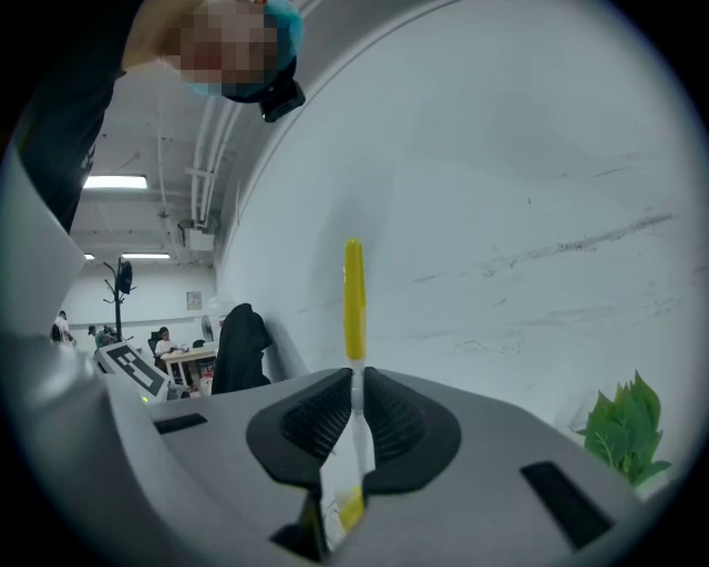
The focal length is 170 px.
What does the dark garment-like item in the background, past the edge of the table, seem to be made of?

It seems to be made of black fabric.

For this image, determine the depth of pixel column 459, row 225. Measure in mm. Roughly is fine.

Looks like 269 mm.

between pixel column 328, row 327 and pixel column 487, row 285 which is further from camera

That would be pixel column 328, row 327.

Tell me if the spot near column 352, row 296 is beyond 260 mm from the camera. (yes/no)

No

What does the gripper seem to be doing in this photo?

Holding a slim yellow-and-white object

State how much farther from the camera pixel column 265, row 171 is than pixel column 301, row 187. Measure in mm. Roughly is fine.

Estimated 379 mm.

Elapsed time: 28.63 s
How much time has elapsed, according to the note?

28.63 s

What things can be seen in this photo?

There is a black gripper, a slim upright object, a grey table, a green leafy plant, a pale wall, a coat stand, ceiling lights and some people in the background.

